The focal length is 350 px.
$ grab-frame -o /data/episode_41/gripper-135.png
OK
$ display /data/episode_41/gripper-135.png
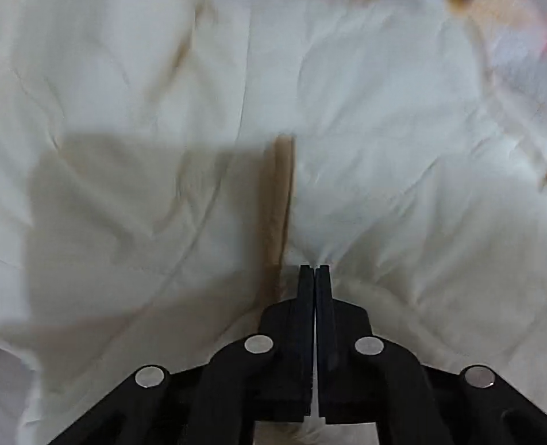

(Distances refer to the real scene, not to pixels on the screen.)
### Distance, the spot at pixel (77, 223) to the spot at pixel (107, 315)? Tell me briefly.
4.2 cm or so.

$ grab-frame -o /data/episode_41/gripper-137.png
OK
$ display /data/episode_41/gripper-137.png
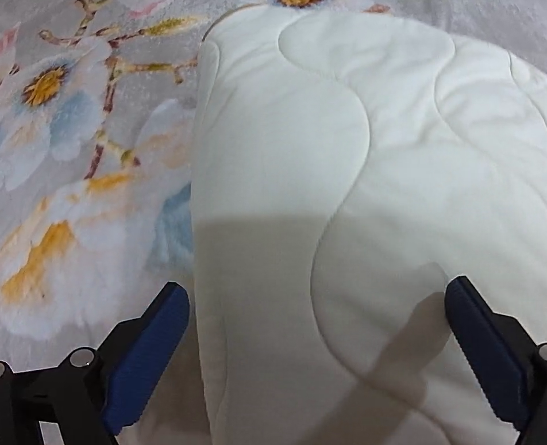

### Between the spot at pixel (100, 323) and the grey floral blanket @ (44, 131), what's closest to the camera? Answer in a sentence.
That would be the spot at pixel (100, 323).

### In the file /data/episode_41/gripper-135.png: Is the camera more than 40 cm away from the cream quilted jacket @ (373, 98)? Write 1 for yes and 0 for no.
0

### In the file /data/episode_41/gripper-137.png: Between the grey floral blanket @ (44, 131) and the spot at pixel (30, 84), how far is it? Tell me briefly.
Just about 10.0 cm.

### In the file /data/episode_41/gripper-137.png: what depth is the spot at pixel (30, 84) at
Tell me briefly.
About 33.6 cm.

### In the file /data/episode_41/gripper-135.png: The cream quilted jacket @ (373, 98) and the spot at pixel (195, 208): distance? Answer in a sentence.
The distance is about 10.8 cm.

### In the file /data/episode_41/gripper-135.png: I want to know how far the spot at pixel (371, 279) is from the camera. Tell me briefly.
About 15.4 cm.

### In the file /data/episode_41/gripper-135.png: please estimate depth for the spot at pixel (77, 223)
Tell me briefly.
13.9 cm.

